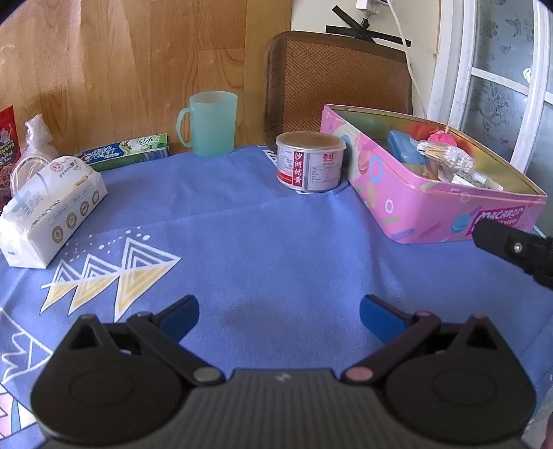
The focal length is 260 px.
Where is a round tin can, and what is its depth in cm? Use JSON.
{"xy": [310, 158], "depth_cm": 26.0}
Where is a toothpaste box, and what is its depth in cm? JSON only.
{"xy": [150, 147], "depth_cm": 36.7}
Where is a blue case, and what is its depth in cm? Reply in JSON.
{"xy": [402, 147], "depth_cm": 33.8}
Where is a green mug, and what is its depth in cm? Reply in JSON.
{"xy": [212, 111], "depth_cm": 33.6}
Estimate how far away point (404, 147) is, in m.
0.34
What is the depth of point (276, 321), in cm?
15.5
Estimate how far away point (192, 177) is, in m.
0.31
